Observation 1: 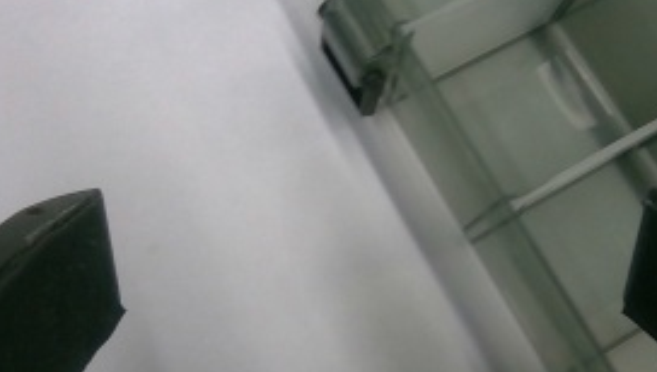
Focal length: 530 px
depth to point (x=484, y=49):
16 cm.
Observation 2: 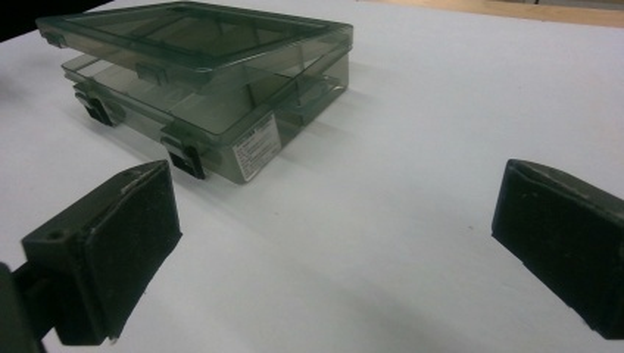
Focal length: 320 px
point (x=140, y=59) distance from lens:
19 cm.
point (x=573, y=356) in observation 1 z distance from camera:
11 cm.
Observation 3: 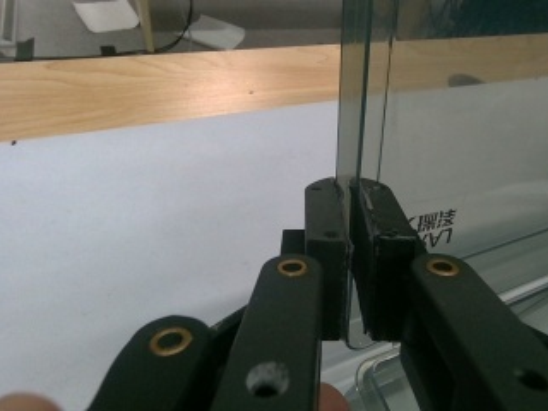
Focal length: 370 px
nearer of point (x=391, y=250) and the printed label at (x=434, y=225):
Point (x=391, y=250).
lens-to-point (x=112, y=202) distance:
19 cm.
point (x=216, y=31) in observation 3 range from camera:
157 cm.
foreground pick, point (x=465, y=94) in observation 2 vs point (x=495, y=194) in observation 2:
Point (x=495, y=194) in observation 2.
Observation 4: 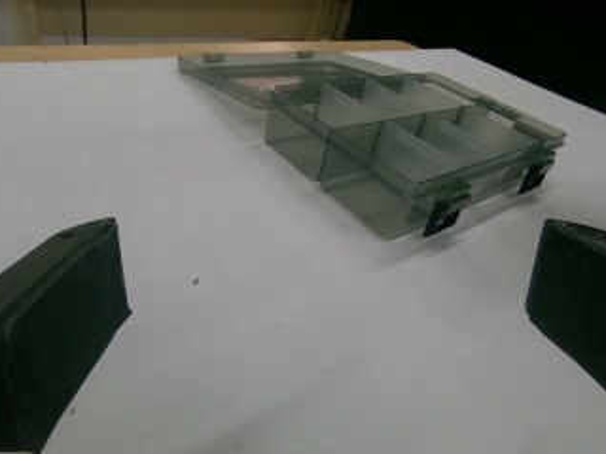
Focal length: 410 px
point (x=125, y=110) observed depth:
30 cm.
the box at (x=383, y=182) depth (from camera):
22 cm.
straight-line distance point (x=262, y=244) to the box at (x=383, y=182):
7 cm.
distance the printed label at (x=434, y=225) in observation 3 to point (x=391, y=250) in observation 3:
7 cm.
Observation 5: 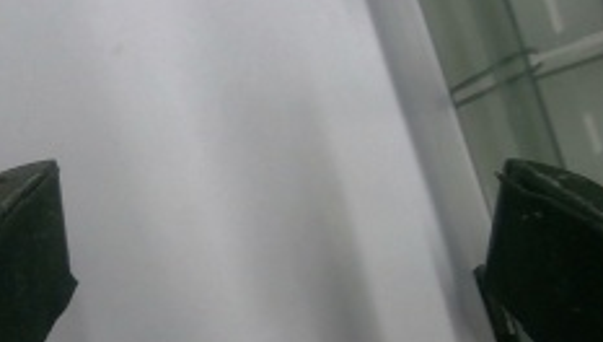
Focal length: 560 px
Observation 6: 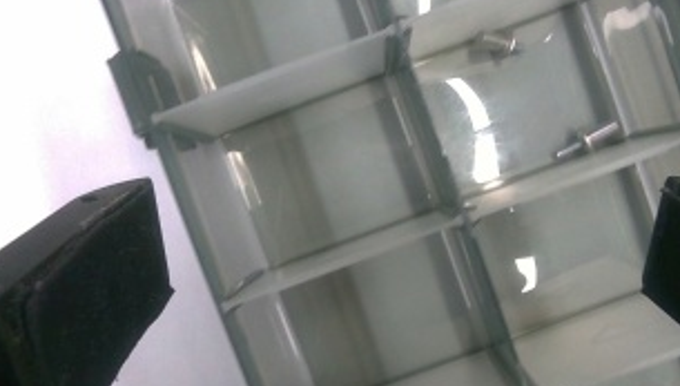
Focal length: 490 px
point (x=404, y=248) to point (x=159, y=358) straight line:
9 cm.
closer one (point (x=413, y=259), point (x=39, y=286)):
Point (x=39, y=286).
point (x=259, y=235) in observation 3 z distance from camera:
18 cm.
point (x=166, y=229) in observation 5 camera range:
15 cm.
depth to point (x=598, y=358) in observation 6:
12 cm.
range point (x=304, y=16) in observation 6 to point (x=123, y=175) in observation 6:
8 cm.
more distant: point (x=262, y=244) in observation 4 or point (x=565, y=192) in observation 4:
Point (x=565, y=192) in observation 4.
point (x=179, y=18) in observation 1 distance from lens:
17 cm.
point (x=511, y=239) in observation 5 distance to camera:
10 cm.
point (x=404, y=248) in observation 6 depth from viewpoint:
16 cm.
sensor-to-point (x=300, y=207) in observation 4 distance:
25 cm.
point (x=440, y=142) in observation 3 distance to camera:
11 cm.
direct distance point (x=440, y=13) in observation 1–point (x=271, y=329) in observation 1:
10 cm.
